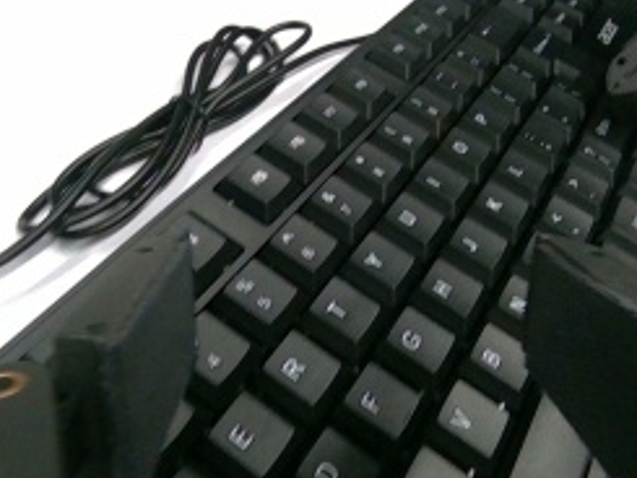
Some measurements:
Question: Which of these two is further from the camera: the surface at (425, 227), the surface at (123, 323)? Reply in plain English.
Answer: The surface at (425, 227) is further.

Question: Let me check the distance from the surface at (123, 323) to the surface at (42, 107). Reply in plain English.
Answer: About 151 mm.

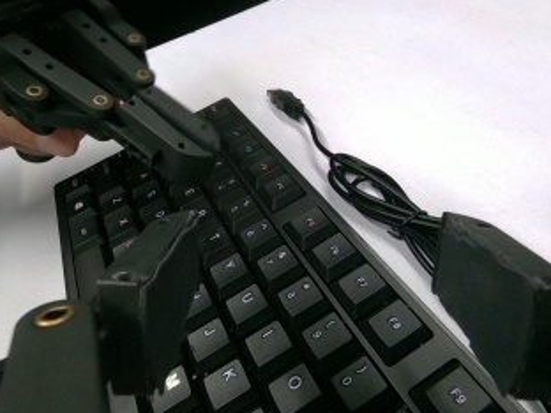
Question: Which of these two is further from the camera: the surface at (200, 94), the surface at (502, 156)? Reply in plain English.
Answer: The surface at (200, 94) is further.

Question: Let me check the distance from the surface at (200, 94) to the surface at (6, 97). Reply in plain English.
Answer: About 177 mm.

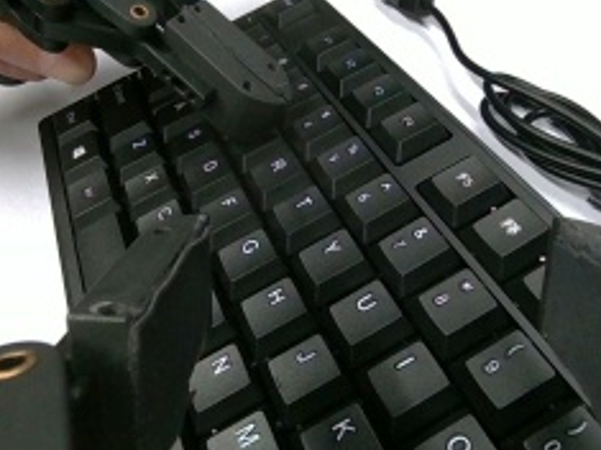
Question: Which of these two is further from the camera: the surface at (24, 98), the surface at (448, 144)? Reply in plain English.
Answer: The surface at (24, 98) is further.

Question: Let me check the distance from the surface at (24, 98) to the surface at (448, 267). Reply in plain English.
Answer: About 227 mm.

